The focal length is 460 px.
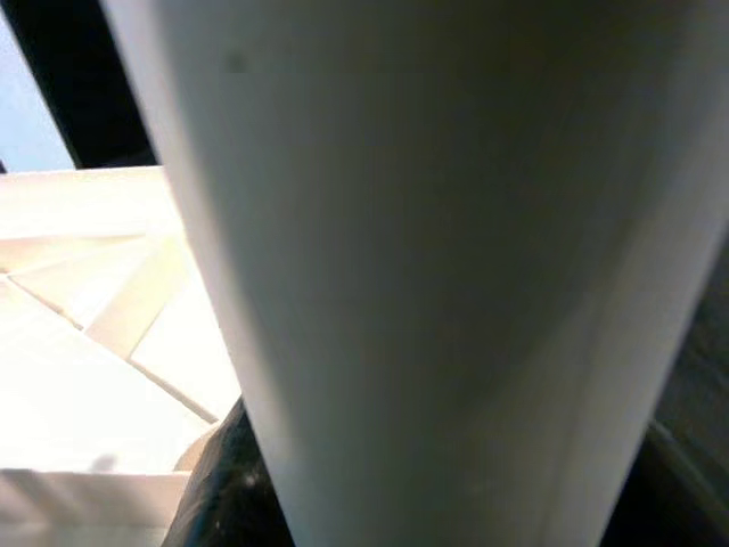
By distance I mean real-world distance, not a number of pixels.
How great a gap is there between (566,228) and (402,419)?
29 mm

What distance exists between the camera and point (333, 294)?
50 millimetres

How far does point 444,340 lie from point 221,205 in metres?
0.03

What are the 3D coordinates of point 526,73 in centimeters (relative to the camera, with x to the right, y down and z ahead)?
(1.4, -1.6, 3.9)

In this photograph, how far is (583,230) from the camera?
0.05 m

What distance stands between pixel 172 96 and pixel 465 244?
0.04m

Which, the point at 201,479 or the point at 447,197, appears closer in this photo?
the point at 447,197

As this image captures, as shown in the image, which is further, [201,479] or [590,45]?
[201,479]

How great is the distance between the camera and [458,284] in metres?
0.05

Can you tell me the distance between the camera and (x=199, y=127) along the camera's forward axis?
0.169 ft

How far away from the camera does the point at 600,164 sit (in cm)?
4.5

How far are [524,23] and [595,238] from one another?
0.077 ft

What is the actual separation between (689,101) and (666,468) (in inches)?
1.86

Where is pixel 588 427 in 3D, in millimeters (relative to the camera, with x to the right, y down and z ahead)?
(30, 21, 61)

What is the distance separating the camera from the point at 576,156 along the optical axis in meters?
0.04

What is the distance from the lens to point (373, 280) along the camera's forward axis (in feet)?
0.16

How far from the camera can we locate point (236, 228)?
0.177ft

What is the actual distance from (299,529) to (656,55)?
0.230 feet

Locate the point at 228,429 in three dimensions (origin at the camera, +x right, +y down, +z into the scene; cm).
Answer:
(-2.0, 2.4, 6.8)

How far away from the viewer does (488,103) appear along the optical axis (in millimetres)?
39
